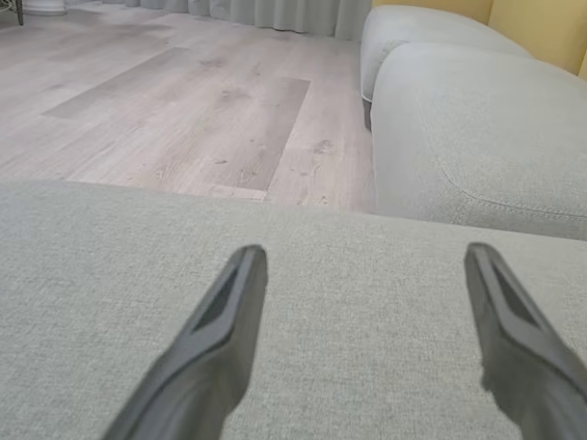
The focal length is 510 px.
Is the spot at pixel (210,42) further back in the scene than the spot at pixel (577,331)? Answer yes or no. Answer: yes
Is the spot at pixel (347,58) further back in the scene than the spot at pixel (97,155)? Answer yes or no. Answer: yes
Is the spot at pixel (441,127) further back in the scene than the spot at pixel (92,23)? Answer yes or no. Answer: no
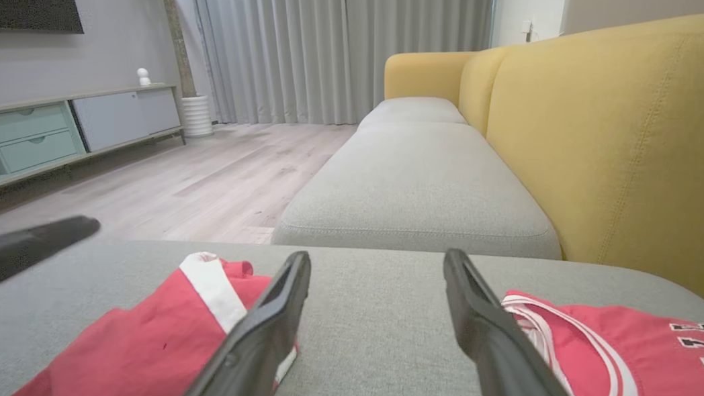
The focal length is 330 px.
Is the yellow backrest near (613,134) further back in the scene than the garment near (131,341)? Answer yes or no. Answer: yes
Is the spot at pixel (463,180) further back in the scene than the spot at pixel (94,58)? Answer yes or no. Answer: no
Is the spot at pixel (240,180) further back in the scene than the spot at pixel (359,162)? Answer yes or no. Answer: yes
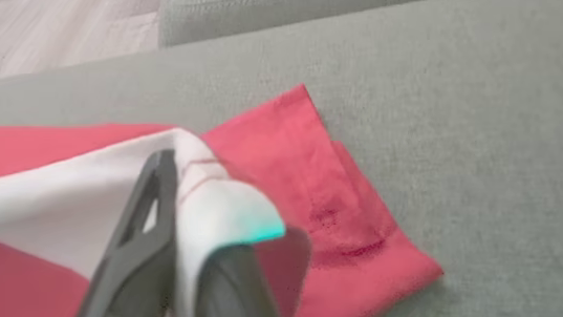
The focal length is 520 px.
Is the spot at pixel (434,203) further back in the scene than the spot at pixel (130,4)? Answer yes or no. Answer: no
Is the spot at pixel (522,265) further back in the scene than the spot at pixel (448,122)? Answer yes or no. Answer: no
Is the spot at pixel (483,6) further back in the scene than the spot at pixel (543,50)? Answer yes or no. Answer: yes
